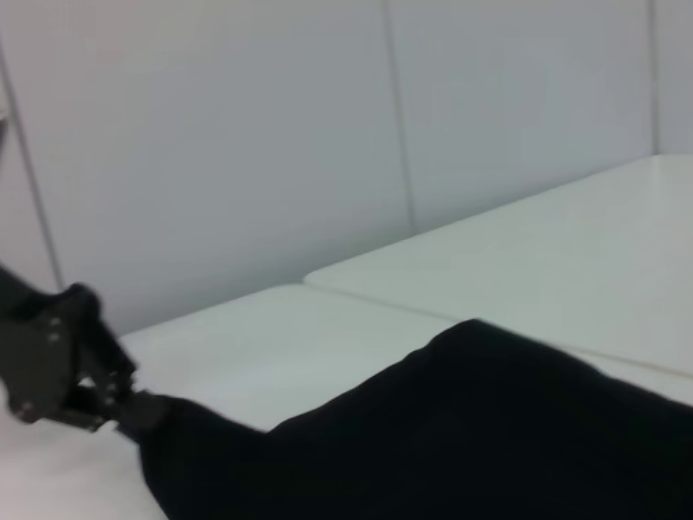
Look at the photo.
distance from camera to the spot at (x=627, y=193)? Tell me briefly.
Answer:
That's 97.1 cm.
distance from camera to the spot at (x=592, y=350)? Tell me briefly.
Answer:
That's 53.8 cm.
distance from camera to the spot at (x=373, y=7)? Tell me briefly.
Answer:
That's 89.4 cm.
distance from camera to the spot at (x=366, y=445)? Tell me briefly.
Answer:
That's 43.3 cm.
